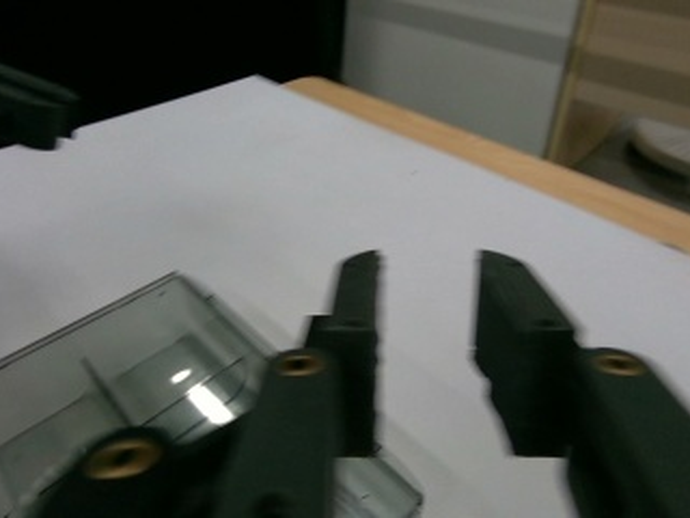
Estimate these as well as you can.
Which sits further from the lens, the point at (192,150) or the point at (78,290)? the point at (192,150)
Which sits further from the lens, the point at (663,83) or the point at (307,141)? the point at (663,83)
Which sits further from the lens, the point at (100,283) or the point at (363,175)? the point at (363,175)
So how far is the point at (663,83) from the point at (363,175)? 45.1 inches
